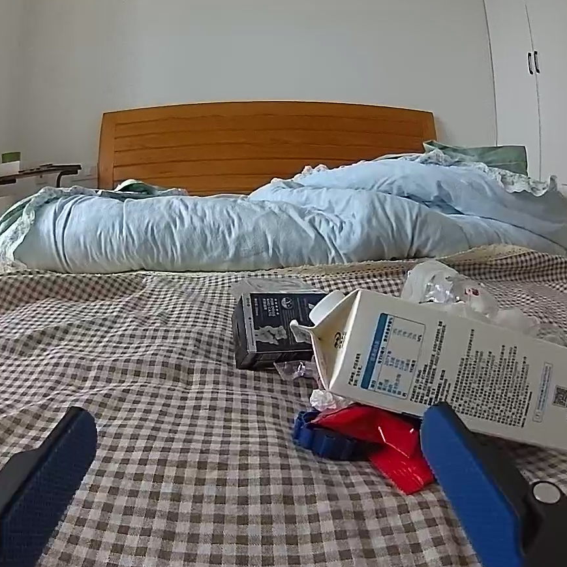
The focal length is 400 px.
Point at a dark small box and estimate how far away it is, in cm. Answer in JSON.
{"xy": [264, 340], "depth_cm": 37.4}
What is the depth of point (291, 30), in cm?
179.1
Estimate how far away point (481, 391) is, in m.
0.222
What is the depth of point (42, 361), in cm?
38.5
